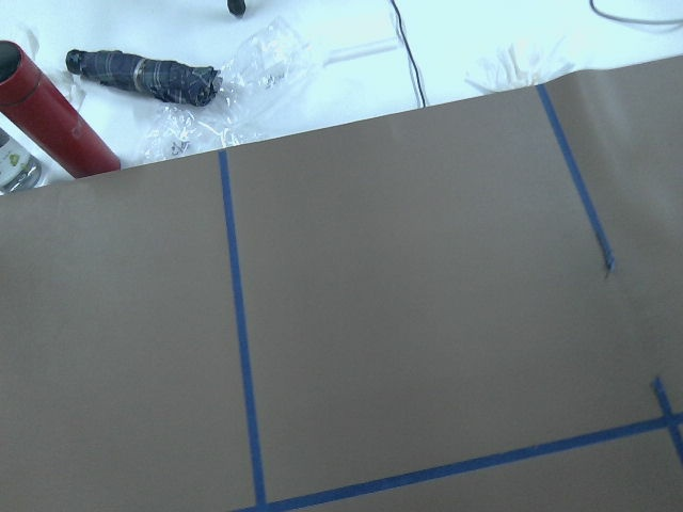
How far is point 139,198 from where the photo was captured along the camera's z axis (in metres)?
0.589

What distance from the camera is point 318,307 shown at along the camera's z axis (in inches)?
21.01

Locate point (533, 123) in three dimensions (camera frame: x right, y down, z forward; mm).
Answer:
(230, -163, 597)

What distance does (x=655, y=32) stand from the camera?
760 mm

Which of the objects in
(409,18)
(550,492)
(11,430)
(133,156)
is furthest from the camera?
(409,18)

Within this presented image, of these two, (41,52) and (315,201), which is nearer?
(315,201)

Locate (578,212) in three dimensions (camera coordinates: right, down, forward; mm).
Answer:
(266, -52, 557)

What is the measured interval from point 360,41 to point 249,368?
544mm

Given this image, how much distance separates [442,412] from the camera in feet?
1.612

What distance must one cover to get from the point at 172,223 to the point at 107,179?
0.346ft

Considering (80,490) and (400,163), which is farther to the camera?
(400,163)

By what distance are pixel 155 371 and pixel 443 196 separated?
1.209ft

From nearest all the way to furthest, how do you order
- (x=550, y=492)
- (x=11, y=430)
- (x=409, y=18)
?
(x=550, y=492) → (x=11, y=430) → (x=409, y=18)

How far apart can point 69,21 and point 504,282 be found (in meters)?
0.808

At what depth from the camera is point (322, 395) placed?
50.2 centimetres

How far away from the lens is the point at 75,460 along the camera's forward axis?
0.492m

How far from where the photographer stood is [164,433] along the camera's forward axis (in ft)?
1.630

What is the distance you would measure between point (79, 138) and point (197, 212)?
0.194 meters

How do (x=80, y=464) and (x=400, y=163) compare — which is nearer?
(x=80, y=464)

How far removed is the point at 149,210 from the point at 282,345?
0.749ft

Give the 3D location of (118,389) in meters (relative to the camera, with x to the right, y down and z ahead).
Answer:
(-0.231, 0.136, 0.514)

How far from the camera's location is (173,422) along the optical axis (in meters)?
0.500

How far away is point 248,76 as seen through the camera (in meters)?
0.752
